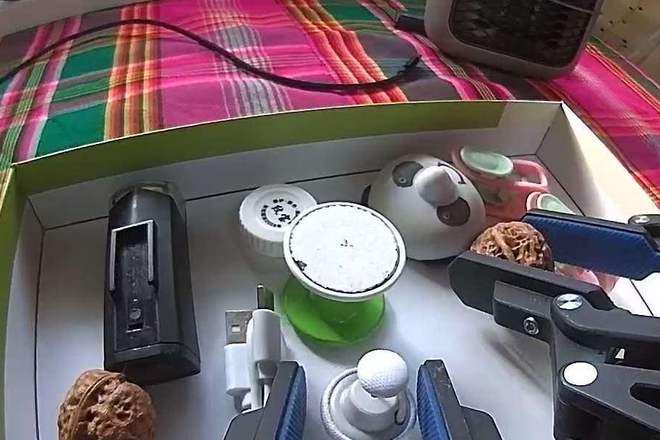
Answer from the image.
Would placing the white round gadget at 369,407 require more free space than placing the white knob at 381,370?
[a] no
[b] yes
b

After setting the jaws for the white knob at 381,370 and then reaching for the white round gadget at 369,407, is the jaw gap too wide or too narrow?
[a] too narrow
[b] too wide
a

